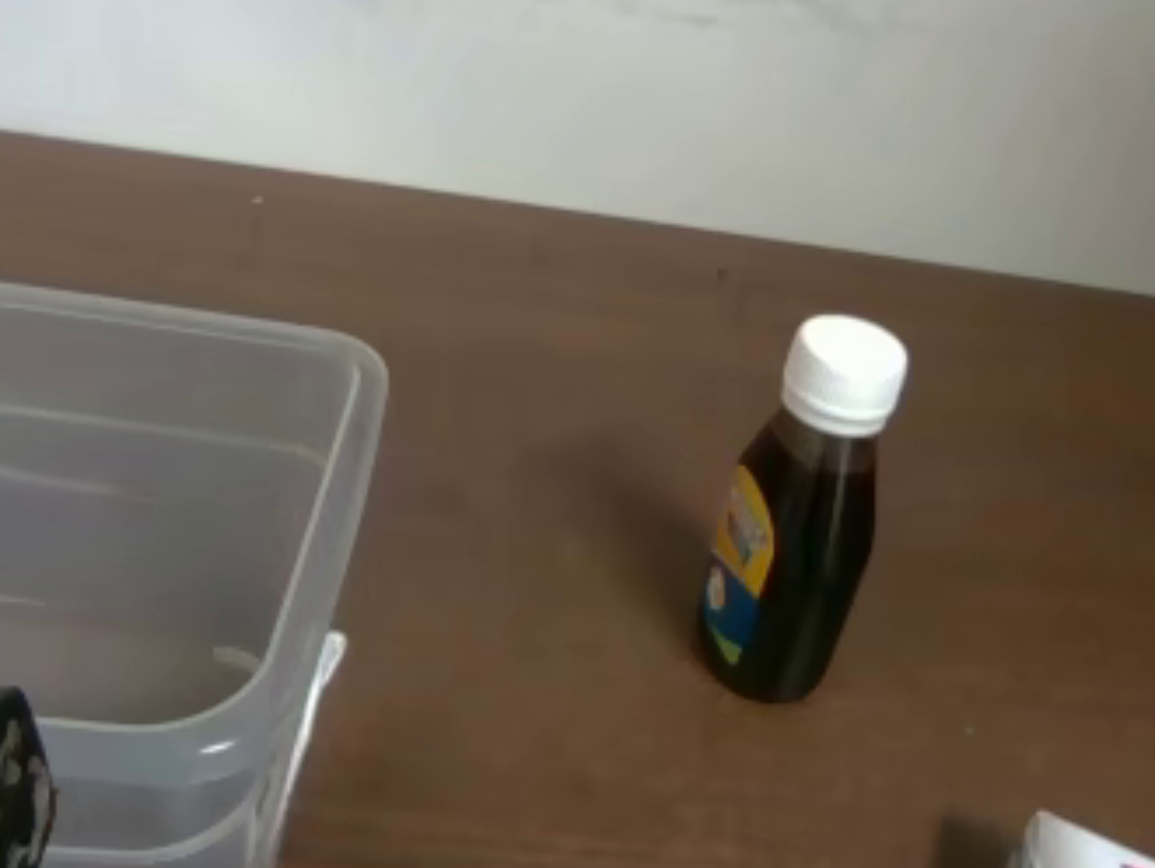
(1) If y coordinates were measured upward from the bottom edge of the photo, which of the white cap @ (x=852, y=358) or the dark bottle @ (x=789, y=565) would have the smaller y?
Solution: The dark bottle
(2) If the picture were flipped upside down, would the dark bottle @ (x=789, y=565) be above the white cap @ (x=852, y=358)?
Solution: Yes
